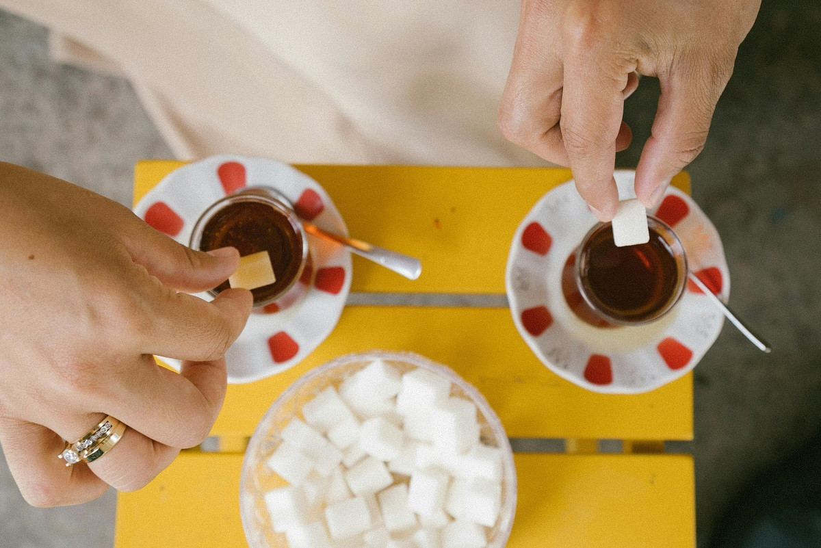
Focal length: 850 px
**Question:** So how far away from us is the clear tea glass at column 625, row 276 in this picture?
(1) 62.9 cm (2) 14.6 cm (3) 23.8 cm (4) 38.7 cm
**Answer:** (4)

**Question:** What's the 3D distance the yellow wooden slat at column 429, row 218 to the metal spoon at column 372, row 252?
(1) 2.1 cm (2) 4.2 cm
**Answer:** (2)

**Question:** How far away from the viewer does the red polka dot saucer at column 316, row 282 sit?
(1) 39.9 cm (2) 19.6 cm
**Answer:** (1)

